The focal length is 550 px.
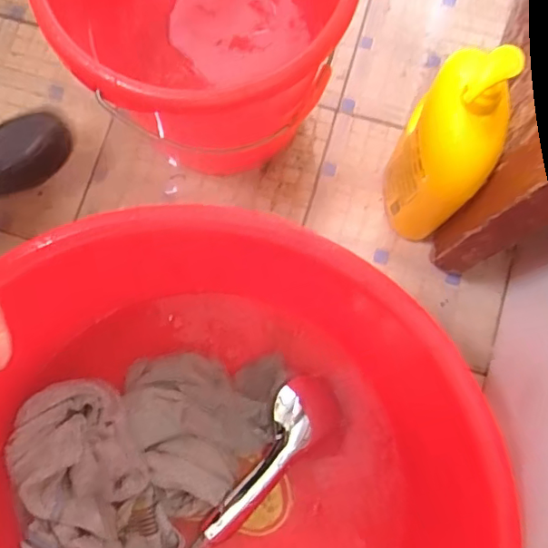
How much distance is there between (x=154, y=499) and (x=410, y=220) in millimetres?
471

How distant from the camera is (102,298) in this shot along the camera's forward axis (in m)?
0.62

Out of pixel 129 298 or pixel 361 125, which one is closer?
pixel 129 298

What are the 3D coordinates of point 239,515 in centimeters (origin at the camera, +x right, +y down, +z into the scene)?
(-4.1, 28.2, 64.2)

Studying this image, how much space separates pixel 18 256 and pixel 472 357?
0.54 metres

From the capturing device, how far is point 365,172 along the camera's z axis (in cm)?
75.9

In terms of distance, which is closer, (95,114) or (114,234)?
(114,234)

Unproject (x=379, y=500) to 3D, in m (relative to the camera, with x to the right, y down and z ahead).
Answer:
(0.125, 0.268, 0.651)

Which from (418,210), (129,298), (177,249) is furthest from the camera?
(418,210)

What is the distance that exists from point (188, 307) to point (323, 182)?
0.25 meters

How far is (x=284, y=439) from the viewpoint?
2.170 feet

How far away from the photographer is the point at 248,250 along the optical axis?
0.56 m

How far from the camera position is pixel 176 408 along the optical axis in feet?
2.17

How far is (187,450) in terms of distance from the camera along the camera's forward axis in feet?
2.13

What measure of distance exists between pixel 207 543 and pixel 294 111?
0.51m

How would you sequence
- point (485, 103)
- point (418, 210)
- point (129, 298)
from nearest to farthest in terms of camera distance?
point (485, 103) → point (129, 298) → point (418, 210)

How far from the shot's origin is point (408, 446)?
2.079ft

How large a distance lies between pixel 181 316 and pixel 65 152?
9.76 inches

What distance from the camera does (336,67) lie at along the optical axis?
78.0cm

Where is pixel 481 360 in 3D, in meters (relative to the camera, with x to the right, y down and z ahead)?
(0.264, 0.110, 0.700)

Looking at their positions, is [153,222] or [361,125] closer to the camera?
[153,222]

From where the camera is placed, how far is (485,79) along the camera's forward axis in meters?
0.46

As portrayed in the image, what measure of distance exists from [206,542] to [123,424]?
0.555 ft
